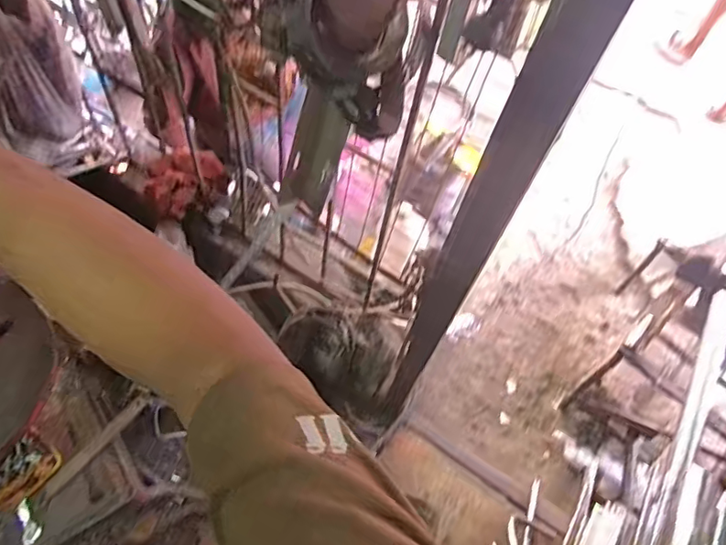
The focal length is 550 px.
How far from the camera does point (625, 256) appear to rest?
205.0cm

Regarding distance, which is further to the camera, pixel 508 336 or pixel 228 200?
pixel 508 336

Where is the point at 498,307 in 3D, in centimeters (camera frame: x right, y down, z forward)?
(44.9, 11.6, 187.1)

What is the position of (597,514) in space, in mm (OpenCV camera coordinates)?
(442, 457, 1075)

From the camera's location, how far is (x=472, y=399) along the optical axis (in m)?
1.661

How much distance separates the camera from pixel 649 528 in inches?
32.39

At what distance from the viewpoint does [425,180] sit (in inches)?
71.34

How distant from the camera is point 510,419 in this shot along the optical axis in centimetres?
166.4

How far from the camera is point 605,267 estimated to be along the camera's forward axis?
201.0 cm

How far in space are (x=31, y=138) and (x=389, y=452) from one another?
1133 mm

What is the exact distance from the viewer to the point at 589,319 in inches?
74.29

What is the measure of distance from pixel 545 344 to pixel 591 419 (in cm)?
30.3

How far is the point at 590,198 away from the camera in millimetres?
2139

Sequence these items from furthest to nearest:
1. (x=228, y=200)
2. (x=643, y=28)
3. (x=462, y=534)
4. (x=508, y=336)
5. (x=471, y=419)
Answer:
(x=643, y=28), (x=508, y=336), (x=471, y=419), (x=462, y=534), (x=228, y=200)

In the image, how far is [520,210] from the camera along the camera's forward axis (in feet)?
6.683

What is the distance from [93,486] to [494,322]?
131.0cm

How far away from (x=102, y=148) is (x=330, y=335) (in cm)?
72.2

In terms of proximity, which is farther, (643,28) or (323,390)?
(643,28)

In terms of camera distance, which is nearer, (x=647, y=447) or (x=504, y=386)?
(x=647, y=447)

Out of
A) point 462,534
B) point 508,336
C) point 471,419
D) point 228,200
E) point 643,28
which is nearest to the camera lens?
point 228,200

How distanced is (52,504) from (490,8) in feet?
3.118

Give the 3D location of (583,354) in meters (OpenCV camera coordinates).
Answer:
(0.701, 0.260, 1.808)

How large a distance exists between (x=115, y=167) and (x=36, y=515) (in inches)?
31.41
